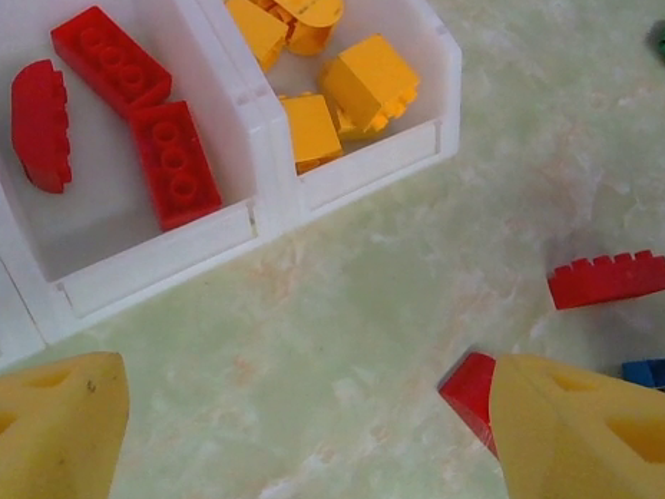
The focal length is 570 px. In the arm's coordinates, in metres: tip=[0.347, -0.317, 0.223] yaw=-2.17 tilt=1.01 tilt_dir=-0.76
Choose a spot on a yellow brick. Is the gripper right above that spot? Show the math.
Yellow brick: at (370, 81)
Spot straight below the gripper: (208, 418)
Gap right in the picture ≈ 0.067 m
Gap up in the picture ≈ 0.167 m
Picture right, in the arm's axes = (cos(yaw), sin(yaw)) = (cos(-2.17), sin(-2.17)) = (-0.564, -0.826)
Picture up, in the arm's axes = (-sin(yaw), cos(yaw)) = (0.826, -0.564)
Move = gap right × picture right + gap up × picture up = 0.067 × (-0.564, -0.826) + 0.167 × (0.826, -0.564) = (0.100, -0.150) m
Target = tip + move = (0.347, -0.317) + (0.100, -0.150) = (0.447, -0.467) m
Distance to move = √(0.100² + (-0.150)²) = 0.180 m
Lined up (within 0.02 m)? 0.180 ≥ 0.02, so no
